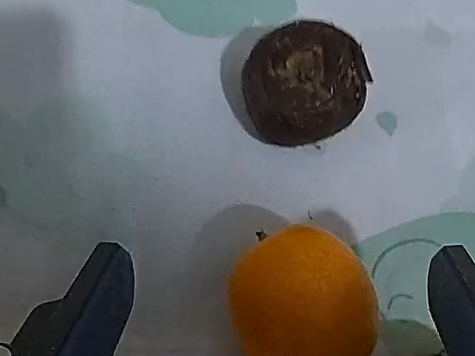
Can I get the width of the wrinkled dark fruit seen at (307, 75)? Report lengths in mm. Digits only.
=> 36
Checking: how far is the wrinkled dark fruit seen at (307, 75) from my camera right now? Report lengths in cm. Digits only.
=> 14.6
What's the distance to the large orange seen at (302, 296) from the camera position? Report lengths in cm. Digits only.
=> 11.2
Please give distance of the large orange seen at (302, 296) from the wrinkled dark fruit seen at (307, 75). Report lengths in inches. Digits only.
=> 2.4
